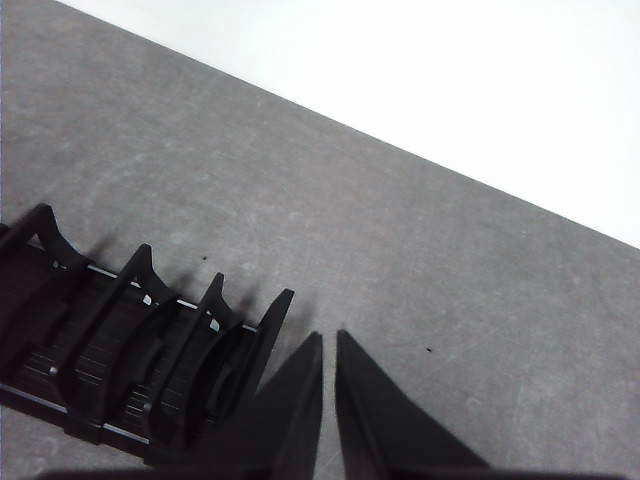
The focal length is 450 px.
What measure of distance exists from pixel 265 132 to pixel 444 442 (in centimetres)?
52.4

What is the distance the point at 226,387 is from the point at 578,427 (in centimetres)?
32.4

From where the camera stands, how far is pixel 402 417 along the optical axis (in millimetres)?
79

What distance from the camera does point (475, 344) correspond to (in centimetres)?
44.4

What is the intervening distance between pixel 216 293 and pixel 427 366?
8.16 inches

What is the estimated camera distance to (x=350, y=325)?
0.42m

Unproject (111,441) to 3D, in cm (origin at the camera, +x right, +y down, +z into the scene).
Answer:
(-14.2, 13.3, 29.8)

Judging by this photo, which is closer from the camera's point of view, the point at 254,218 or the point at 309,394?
the point at 309,394

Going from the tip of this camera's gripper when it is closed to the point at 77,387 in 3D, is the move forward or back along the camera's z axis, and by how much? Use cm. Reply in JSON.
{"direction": "forward", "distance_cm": 15.4}

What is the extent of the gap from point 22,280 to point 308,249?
0.791 feet

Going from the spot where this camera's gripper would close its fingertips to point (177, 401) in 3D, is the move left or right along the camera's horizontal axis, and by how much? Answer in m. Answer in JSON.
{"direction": "left", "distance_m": 0.102}

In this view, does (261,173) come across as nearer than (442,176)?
Yes

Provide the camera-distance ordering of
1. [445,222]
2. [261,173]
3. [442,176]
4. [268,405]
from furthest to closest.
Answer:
[442,176], [445,222], [261,173], [268,405]

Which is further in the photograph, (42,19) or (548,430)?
(42,19)

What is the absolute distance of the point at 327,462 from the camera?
335 mm

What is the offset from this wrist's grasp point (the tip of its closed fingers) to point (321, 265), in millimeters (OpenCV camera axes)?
(-8, -3, 328)

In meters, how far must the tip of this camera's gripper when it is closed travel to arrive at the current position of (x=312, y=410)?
0.03

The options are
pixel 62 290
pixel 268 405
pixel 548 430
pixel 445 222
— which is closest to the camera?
pixel 268 405

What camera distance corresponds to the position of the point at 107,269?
35.5cm

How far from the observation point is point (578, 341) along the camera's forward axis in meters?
0.49

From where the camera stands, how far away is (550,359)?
46.0cm

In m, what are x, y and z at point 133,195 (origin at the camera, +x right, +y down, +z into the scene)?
(-0.188, -0.042, 0.437)

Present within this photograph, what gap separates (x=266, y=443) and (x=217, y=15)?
600 mm

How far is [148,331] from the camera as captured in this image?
0.33m

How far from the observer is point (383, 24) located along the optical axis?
0.52 m

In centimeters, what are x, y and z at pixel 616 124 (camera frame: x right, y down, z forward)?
(33.8, -13.4, 53.0)

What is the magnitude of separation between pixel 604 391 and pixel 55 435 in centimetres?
48.4
